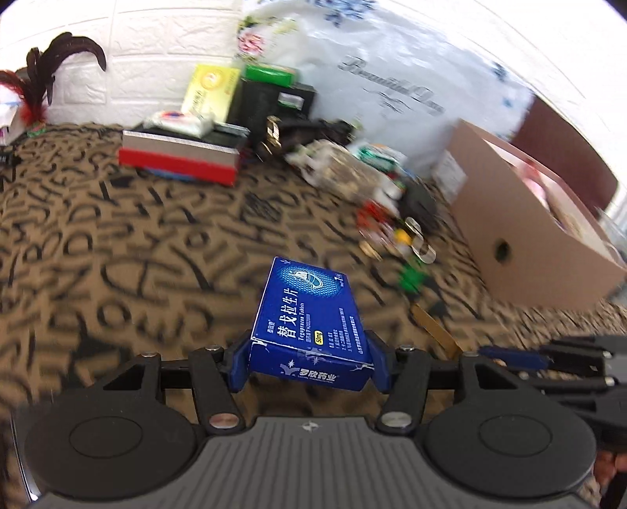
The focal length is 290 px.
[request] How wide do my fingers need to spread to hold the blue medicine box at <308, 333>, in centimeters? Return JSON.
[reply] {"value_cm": 5.2}
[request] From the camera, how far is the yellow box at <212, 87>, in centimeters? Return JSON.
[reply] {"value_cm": 33.0}
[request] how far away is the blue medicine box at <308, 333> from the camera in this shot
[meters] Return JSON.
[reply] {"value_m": 0.129}
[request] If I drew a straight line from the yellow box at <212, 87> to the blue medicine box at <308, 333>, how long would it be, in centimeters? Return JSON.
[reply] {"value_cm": 36.5}
